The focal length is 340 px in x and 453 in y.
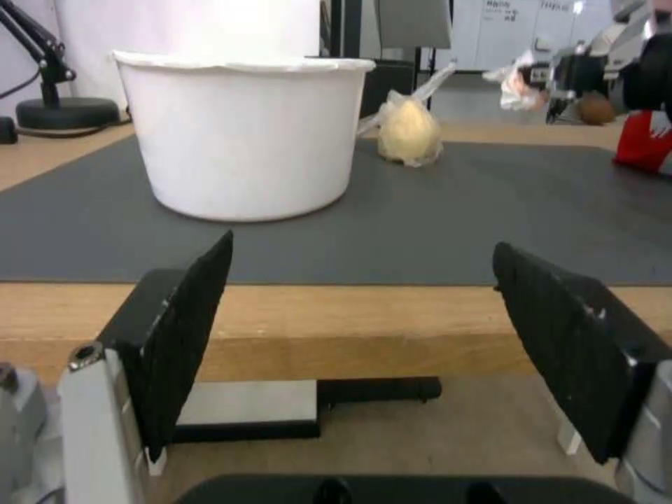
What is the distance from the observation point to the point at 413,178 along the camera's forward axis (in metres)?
0.377

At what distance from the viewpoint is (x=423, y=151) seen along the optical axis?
40.9 cm

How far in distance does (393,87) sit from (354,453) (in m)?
0.836

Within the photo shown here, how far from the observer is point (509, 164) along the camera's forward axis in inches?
17.73

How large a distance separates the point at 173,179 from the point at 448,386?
1.267 meters

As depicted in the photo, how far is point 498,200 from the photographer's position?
12.96 inches

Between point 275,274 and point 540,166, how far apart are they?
396mm

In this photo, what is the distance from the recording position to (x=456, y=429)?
1.159 meters

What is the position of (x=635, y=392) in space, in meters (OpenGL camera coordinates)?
(0.065, -0.022, -0.073)

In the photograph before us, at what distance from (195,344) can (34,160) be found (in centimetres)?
41.9

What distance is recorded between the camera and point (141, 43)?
728 millimetres

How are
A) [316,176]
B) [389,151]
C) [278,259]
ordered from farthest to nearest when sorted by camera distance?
[389,151], [316,176], [278,259]

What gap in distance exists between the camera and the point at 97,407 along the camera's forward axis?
62 mm

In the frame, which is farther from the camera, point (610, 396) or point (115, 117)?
point (115, 117)

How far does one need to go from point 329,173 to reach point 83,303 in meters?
0.174

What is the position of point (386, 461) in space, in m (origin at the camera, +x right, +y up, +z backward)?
(0.157, -0.487, -1.058)

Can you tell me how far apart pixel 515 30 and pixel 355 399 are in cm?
270.2

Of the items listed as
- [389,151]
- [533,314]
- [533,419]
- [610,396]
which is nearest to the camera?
[610,396]

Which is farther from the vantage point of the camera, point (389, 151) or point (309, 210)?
point (389, 151)

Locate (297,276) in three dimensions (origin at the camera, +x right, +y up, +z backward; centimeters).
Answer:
(-2.3, -1.0, -20.6)

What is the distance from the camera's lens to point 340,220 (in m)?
0.275

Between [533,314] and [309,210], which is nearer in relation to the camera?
[533,314]

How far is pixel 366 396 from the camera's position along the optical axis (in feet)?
4.064
